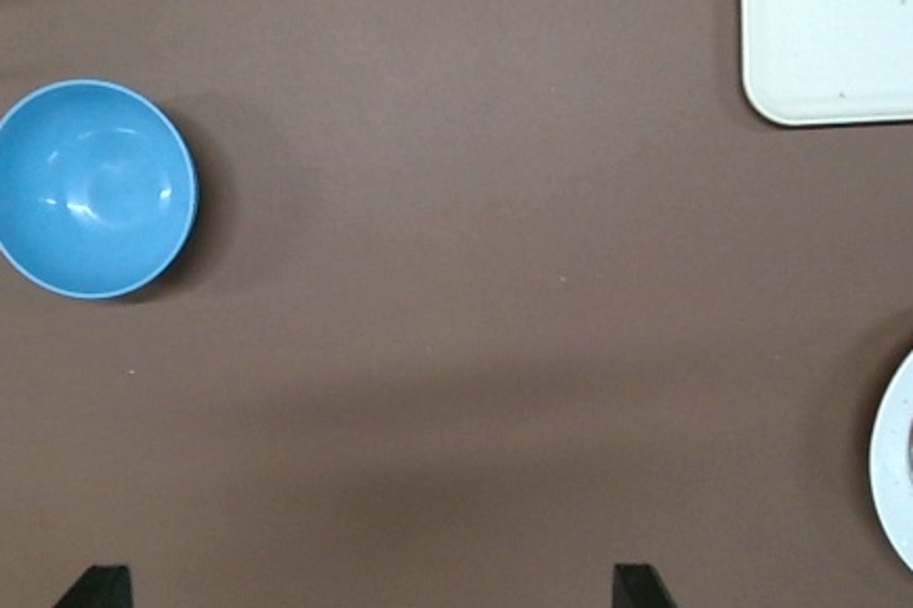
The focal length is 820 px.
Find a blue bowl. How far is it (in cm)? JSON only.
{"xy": [91, 193], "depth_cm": 54.0}
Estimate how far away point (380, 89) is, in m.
0.540
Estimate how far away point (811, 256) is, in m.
0.541
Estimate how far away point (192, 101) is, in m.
0.544
